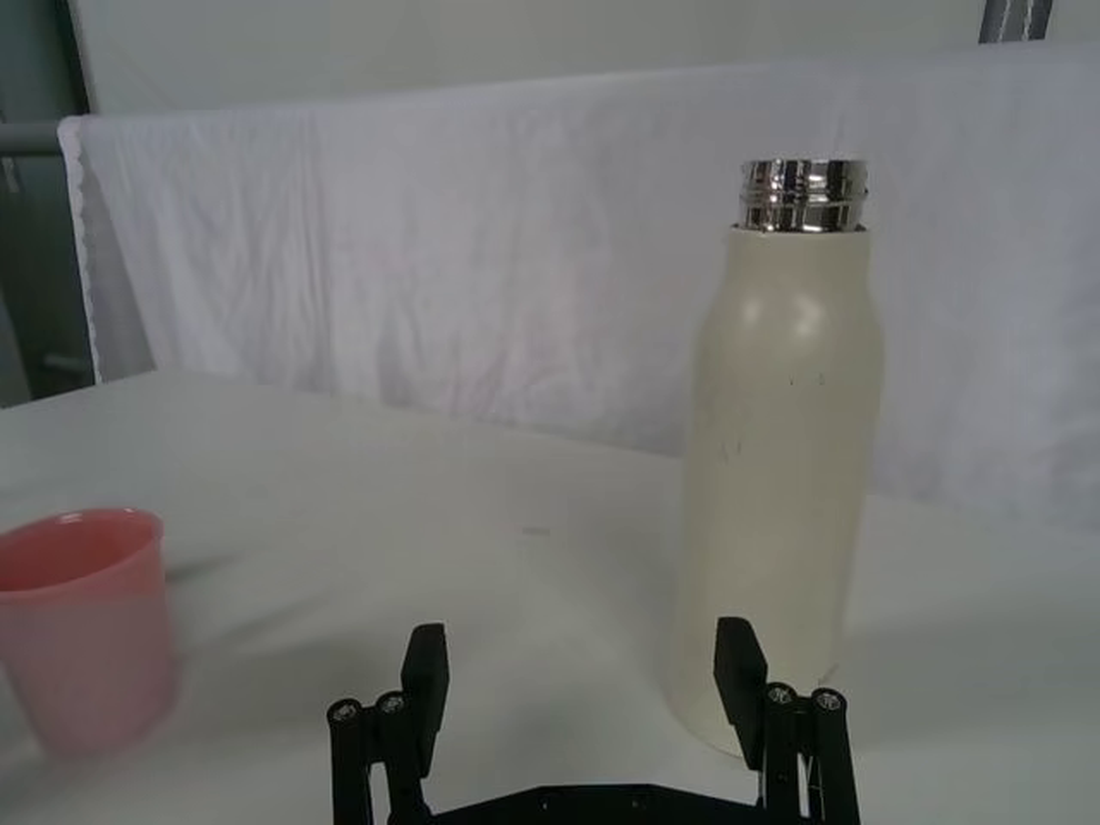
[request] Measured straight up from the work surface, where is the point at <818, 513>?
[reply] approximately 113 mm
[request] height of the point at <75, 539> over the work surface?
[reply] approximately 78 mm
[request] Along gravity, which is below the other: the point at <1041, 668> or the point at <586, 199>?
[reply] the point at <1041, 668>
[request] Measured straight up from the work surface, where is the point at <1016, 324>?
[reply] approximately 125 mm
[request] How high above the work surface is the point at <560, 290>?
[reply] approximately 127 mm
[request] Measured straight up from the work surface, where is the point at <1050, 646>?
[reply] approximately 0 mm
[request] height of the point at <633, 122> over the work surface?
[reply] approximately 270 mm
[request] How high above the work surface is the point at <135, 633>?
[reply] approximately 51 mm
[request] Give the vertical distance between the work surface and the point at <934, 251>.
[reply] approximately 174 mm
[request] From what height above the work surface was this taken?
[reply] approximately 221 mm
